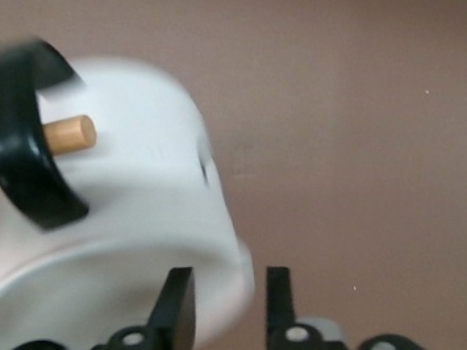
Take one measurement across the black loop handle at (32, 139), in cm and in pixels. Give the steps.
True size ≈ 5.2 cm
Edge pixels: (25, 44), (40, 225)
Size in the image = √((40 - 25)² + (225 - 44)²) = 182 px
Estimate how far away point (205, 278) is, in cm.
17.3
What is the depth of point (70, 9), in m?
0.459
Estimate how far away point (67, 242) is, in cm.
14.5
